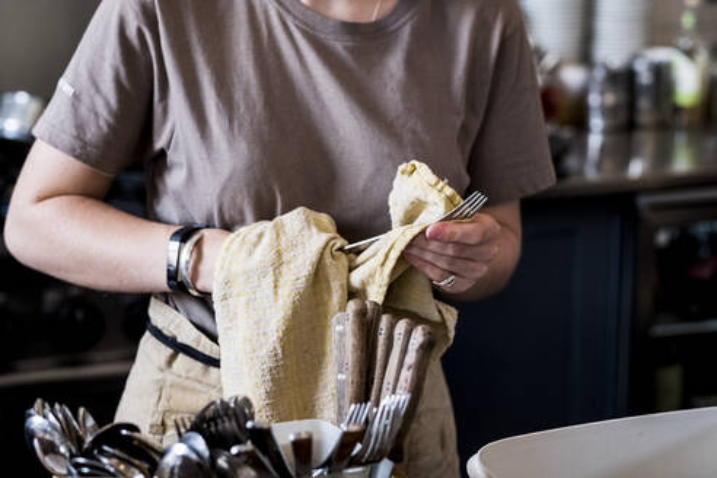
Of the knife near (413, 381) and the fork near (449, 216), the camera is closer to the knife.
The distance from the fork near (449, 216) to the black wristwatch near (175, 257) is 28 centimeters.
The segment joining the cream linen towel near (314, 290) and the short sleeve near (512, 126) has a length of 41 centimeters.
In camera coordinates, the black wristwatch near (175, 257) has a depth of 142 centimeters.
Out of the spot at (461, 8) and the cream linen towel near (314, 290), closest to the camera is the cream linen towel near (314, 290).
As far as I can tell, the short sleeve near (512, 126) is 164 centimeters from the camera.
Along the optical axis, the spot at (531, 156) is offset behind the spot at (245, 261) by 34 centimeters.
The spot at (334, 175) appears at a camera distance of 152 centimeters.
